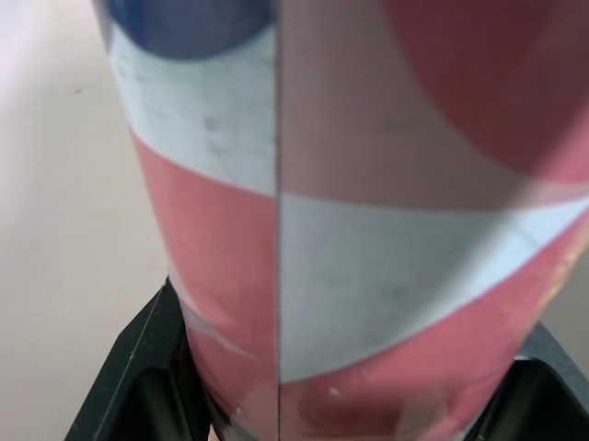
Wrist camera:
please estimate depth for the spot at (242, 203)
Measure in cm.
4.8 cm.

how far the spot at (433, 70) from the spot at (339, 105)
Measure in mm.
11 mm.

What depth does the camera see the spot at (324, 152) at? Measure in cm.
4.3 cm.

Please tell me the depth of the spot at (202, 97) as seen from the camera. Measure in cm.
4.4 cm.

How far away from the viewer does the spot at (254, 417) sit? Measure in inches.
2.4 in.

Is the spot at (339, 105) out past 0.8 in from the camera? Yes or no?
Yes.

